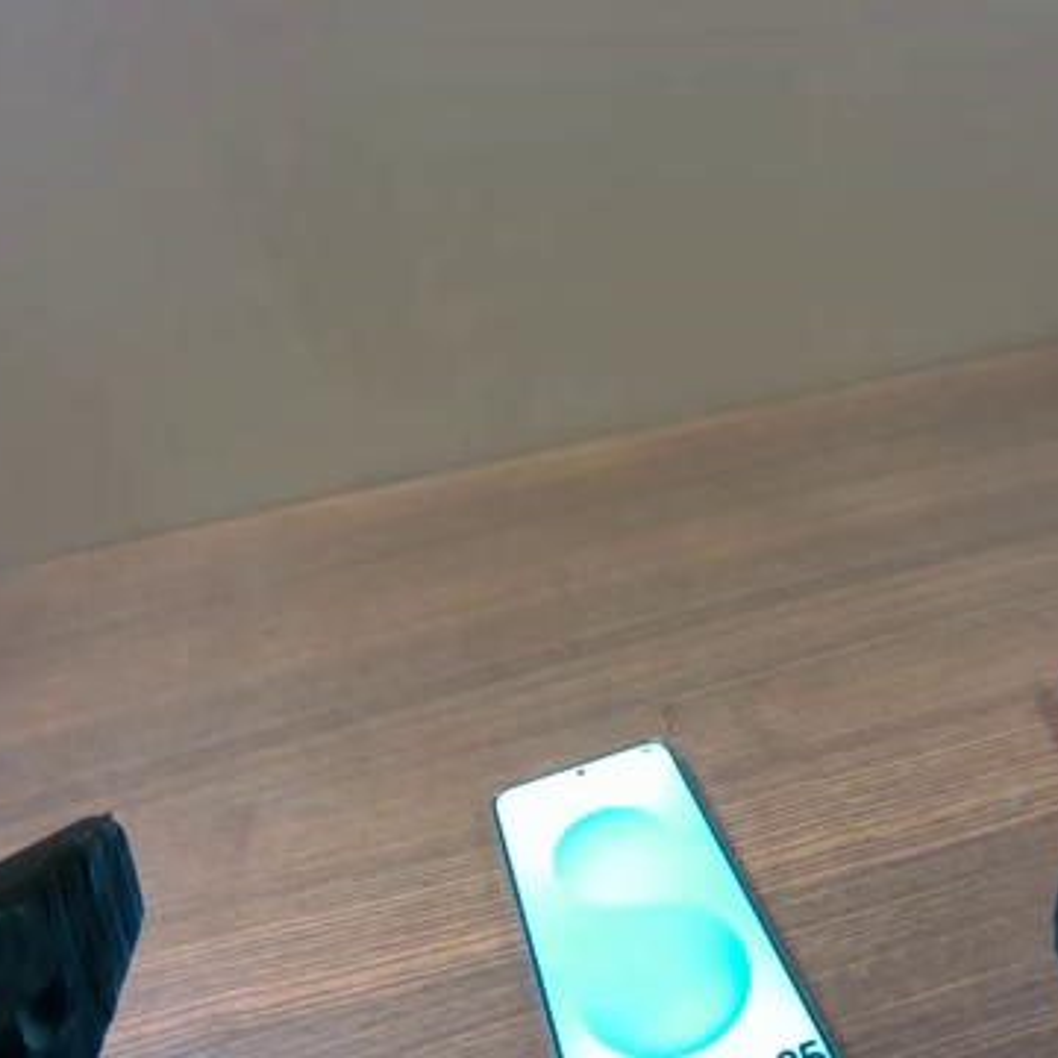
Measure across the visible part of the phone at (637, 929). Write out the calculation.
Real span: about 6.7 cm
Edges: (534, 962), (748, 896)
Apparent span = sqrt((748 - 534)^2 + (962 - 896)^2) = 224 px
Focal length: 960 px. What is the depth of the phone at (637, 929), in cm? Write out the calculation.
Distance from the camera = focal length * real span / apparent span = 960 * 6.7 / 224 = 28.7 cm
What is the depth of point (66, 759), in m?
0.413
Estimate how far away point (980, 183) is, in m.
0.615
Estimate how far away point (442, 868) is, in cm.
33.0
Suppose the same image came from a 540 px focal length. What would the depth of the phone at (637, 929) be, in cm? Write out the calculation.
Distance from the camera = focal length * real span / apparent span = 540 * 6.7 / 224 = 16.2 cm
